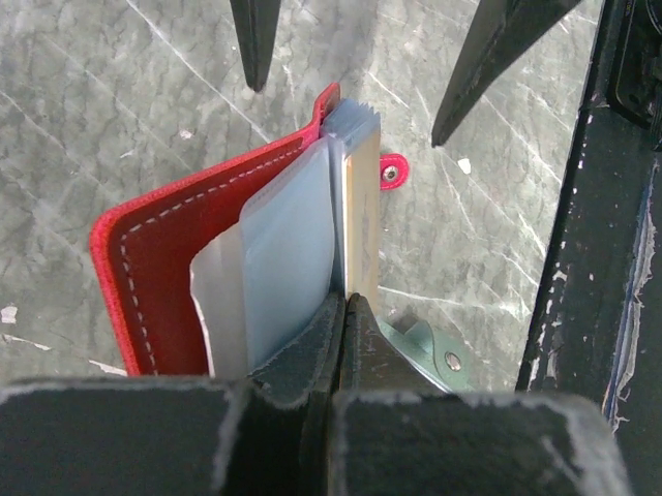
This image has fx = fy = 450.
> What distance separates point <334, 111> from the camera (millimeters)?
About 155 millimeters.
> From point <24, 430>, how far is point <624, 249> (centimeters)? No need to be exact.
~34 centimeters
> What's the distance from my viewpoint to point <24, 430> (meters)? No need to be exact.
Around 0.03 meters.
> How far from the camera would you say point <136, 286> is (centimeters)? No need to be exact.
It's 9 centimeters away.
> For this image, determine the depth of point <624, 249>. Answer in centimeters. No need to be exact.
It's roughly 29 centimeters from the lens.
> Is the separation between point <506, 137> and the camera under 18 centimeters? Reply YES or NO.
NO
